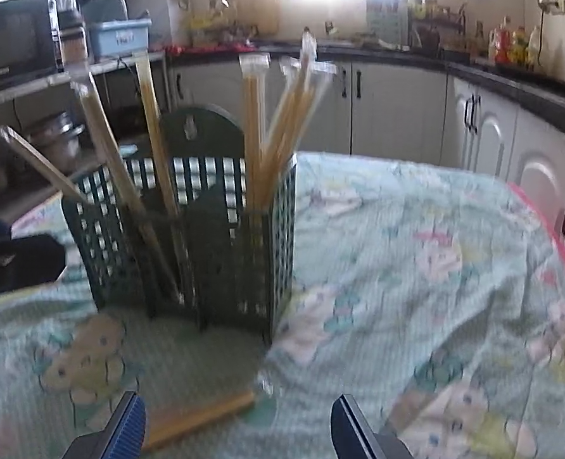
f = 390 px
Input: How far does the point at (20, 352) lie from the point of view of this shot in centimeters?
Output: About 26.6 cm
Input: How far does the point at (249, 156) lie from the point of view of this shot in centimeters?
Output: About 28.4 cm
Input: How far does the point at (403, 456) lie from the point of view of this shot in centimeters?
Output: About 8.0 cm
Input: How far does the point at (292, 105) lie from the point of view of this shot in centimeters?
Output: About 28.0 cm
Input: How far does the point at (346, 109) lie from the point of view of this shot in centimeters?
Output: About 163.8 cm
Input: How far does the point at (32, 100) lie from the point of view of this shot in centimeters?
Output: About 131.9 cm
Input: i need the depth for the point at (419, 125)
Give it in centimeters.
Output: About 159.3 cm
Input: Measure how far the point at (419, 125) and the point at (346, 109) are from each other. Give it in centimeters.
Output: About 32.2 cm
